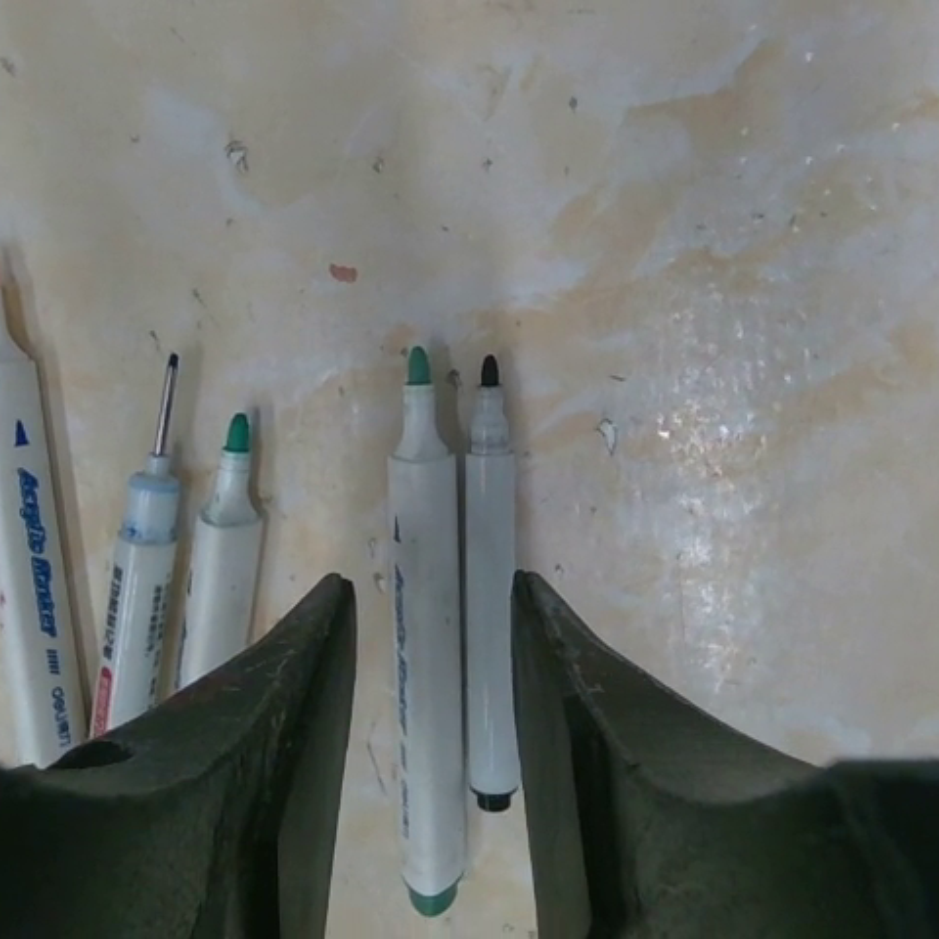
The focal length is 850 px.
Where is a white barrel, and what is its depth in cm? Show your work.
Location: (423, 464)
Endpoints: (396, 651), (461, 649)
Size in pixels = sqrt((461 - 396)**2 + (651 - 649)**2) = 65 px
Physical size ~ 1.2 cm
Distance = focal length * physical size / size in pixels = 850 * 1.2 / 65 = 15.7 cm
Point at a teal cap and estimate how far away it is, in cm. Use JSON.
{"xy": [239, 419], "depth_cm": 15.7}
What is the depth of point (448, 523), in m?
0.16
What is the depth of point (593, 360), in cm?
15.7
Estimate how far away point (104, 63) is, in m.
0.15
